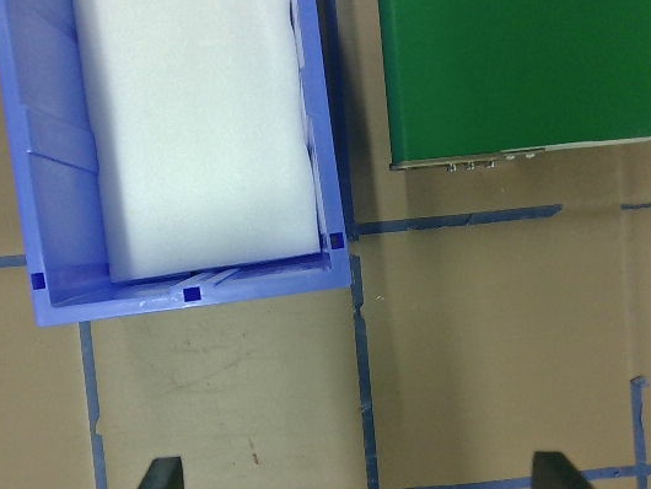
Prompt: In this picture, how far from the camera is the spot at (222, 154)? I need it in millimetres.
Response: 462 millimetres

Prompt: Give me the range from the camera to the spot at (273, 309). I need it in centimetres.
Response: 49.4 centimetres

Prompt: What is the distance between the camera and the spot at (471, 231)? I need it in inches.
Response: 19.5 inches

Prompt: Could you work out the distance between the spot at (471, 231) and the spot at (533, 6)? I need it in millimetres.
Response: 179 millimetres

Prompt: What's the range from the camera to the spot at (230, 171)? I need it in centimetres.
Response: 46.2 centimetres

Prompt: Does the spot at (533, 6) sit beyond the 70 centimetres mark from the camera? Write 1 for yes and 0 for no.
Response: 0

